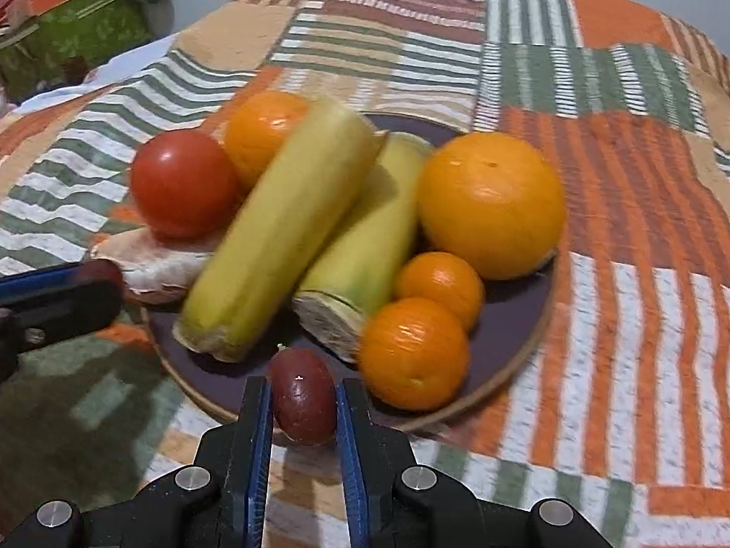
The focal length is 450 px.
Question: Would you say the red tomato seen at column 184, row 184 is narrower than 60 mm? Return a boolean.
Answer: True

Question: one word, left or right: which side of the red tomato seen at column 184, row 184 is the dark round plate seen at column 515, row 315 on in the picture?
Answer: Right

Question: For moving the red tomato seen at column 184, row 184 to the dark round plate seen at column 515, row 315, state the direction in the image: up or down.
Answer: Down

